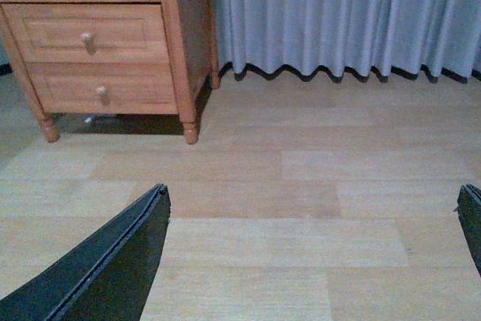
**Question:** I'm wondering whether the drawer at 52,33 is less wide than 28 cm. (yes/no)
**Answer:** Yes.

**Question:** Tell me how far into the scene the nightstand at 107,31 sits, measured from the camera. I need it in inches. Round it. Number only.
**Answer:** 34

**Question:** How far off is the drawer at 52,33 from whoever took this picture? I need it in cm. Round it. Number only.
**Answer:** 86

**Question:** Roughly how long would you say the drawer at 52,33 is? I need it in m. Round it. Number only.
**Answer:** 0.37

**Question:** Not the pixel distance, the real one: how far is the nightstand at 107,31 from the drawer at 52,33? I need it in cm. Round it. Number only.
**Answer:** 14

